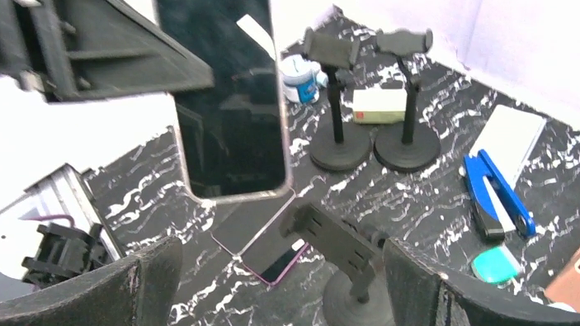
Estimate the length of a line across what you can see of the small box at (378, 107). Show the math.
True span ≈ 6.6 cm
Endpoints: (378, 123), (380, 88)
Span in the image = √((380 - 378)² + (123 - 88)²) = 35 px
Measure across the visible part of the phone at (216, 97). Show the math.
True span ≈ 6.8 cm
Endpoints: (176, 103), (279, 89)
Span in the image = √((279 - 176)² + (103 - 89)²) = 104 px
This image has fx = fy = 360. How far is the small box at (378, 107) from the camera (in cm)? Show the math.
Distance = focal length × true span / span in the image = 360 × 6.6 / 35 = 67.9 cm
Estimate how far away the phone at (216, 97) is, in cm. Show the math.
Distance = focal length × true span / span in the image = 360 × 6.8 / 104 = 23.5 cm
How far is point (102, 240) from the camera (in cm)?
62.8
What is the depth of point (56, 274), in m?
0.450
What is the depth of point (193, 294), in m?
0.543
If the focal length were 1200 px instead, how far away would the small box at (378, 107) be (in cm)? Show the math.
Distance = focal length × true span / span in the image = 1200 × 6.6 / 35 = 226.3 cm
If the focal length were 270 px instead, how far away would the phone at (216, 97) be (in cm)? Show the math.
Distance = focal length × true span / span in the image = 270 × 6.8 / 104 = 17.7 cm
